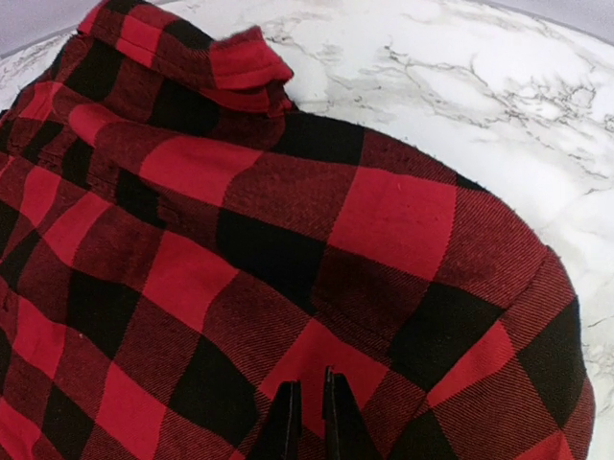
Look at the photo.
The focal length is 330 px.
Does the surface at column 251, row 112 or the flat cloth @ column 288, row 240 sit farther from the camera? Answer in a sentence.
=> Of the surface at column 251, row 112 and the flat cloth @ column 288, row 240, the camera is farther from the surface at column 251, row 112.
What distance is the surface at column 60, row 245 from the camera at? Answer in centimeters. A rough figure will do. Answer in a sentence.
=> The distance between the camera and the surface at column 60, row 245 comes out to 14 cm.
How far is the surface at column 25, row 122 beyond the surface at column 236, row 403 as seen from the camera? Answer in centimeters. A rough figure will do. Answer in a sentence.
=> Along the optical axis, the surface at column 25, row 122 is offset behind the surface at column 236, row 403 by 9 cm.
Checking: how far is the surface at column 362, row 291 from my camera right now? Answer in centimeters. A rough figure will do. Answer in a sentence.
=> The surface at column 362, row 291 lies at roughly 12 cm from the camera.
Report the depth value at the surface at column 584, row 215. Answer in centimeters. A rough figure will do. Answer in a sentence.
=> Along the camera's viewing axis, the surface at column 584, row 215 is 12 cm out.
